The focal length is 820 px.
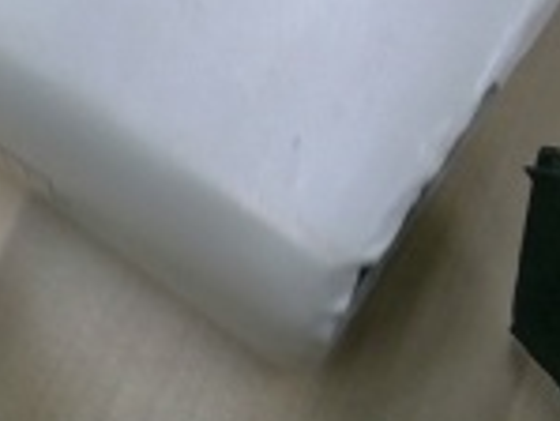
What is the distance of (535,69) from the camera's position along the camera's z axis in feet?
0.417

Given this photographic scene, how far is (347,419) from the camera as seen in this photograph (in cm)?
11.0

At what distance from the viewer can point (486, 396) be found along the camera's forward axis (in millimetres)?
112

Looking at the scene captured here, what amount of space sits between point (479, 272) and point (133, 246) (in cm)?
4.7

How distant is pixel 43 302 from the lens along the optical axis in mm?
113

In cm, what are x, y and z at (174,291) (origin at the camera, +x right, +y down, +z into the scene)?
(-1.5, 1.1, 11.3)

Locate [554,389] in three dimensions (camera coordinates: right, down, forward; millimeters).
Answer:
(34, 22, 113)

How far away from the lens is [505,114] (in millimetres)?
125

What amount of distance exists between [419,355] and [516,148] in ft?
0.109

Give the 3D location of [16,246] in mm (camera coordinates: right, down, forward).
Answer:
(-38, 5, 115)

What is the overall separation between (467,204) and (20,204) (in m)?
0.064

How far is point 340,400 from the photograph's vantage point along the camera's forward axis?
0.364ft

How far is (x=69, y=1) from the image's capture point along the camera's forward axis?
8.1 centimetres

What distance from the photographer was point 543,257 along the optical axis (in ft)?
0.306

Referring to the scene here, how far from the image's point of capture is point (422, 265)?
11.7 centimetres
